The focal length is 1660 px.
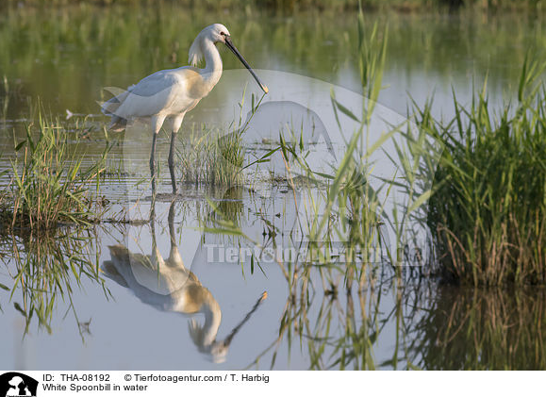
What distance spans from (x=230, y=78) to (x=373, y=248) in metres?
17.4

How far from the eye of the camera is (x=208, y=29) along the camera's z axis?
49.9 ft

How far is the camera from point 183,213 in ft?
41.3

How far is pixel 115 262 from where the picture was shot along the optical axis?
404 inches

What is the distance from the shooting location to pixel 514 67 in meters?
28.8

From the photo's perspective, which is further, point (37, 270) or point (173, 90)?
point (173, 90)

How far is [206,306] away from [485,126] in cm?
192

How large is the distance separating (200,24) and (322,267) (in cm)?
3120

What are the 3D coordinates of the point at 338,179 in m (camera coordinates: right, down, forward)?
(0.32, -0.09, 8.27)

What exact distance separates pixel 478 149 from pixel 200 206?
175 inches

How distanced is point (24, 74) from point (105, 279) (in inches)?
721

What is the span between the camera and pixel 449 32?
128ft

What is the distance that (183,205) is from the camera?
516 inches

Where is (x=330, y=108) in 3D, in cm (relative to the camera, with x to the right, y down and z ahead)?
(75, -117, 2172)

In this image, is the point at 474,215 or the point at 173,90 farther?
the point at 173,90

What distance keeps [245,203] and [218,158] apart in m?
0.97

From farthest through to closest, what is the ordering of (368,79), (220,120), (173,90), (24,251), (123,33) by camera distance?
(123,33) > (220,120) > (173,90) > (24,251) > (368,79)

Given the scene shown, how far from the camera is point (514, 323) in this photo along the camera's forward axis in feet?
27.3

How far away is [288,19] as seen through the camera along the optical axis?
147 feet

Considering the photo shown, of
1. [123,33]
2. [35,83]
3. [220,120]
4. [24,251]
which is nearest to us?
[24,251]

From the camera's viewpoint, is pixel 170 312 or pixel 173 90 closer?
pixel 170 312

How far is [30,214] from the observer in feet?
35.9

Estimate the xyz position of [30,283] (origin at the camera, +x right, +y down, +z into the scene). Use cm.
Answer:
(-138, 48, 946)
